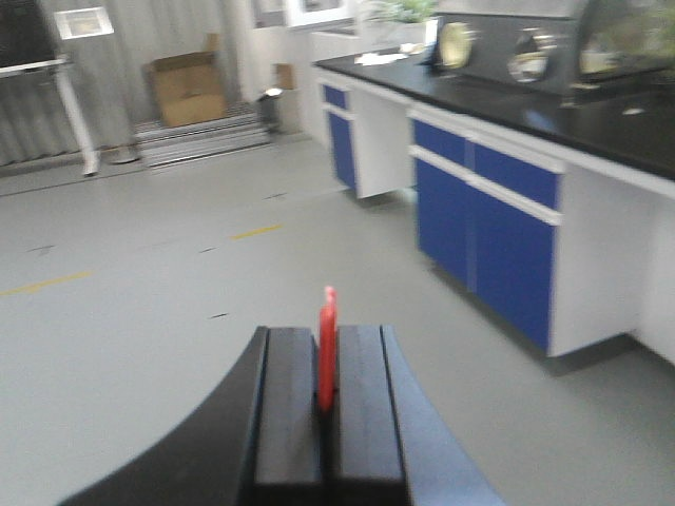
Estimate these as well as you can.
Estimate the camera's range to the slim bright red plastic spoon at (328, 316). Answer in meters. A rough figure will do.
approximately 0.11 m
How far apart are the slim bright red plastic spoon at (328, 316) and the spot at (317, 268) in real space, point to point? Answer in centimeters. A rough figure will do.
approximately 212 cm
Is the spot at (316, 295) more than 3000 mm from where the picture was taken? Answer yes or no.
no
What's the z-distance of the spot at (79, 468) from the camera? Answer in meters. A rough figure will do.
approximately 1.40 m
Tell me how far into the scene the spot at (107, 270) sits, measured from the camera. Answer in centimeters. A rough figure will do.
approximately 241 cm
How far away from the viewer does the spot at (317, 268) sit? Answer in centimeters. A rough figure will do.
approximately 223 cm
